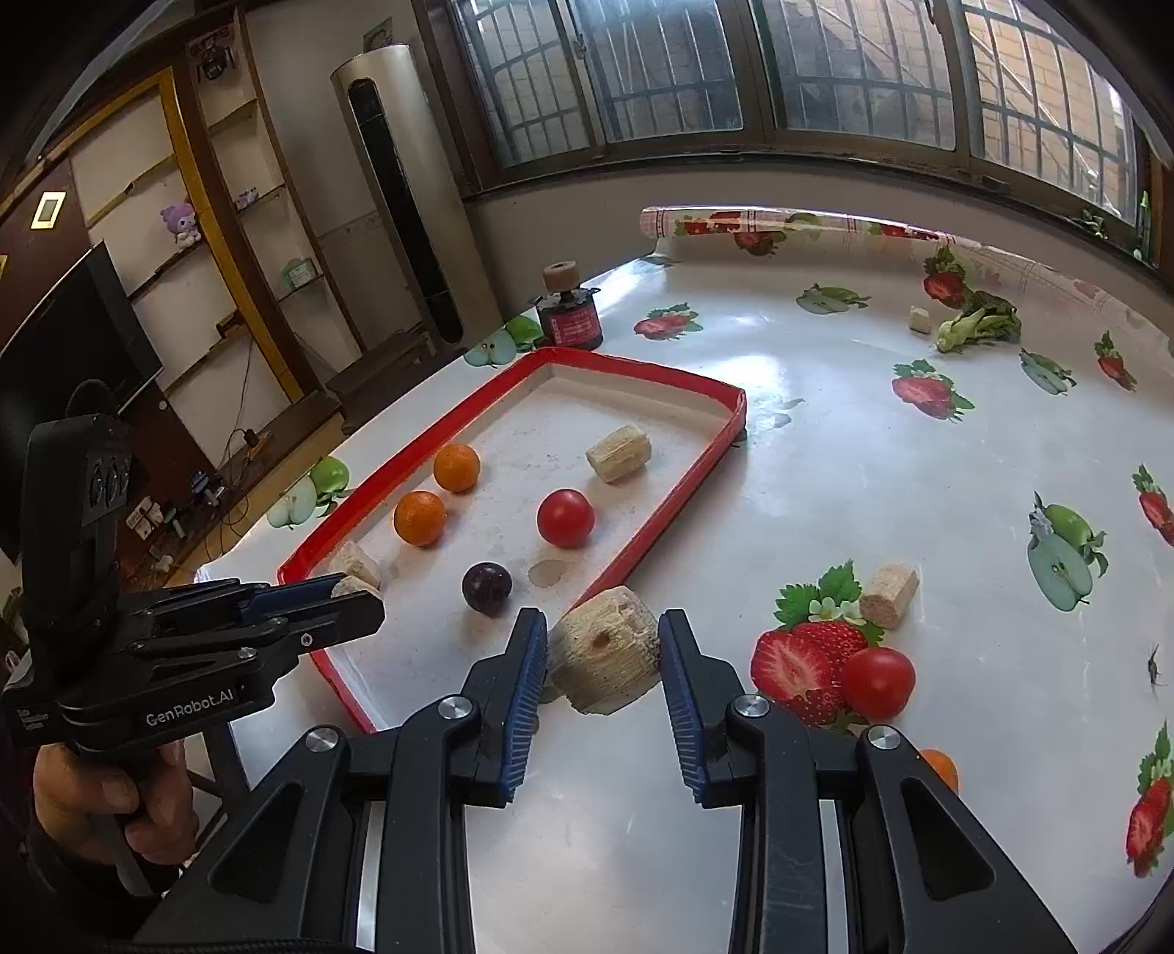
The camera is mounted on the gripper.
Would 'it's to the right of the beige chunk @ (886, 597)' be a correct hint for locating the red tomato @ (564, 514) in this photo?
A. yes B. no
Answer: B
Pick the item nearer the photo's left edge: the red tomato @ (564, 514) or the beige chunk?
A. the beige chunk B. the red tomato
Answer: B
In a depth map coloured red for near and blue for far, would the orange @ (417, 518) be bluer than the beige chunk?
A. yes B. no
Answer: A
